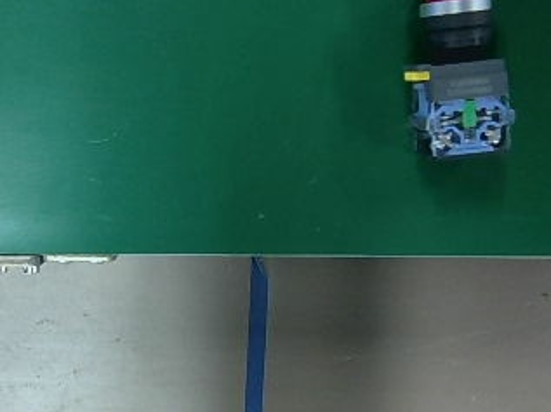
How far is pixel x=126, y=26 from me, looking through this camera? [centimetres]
36 centimetres
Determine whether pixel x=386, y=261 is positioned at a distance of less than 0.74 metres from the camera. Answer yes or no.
yes
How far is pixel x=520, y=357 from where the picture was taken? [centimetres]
47 centimetres
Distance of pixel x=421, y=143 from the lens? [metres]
0.38 metres
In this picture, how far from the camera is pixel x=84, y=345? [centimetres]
44 centimetres
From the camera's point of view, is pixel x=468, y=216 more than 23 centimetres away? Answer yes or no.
yes
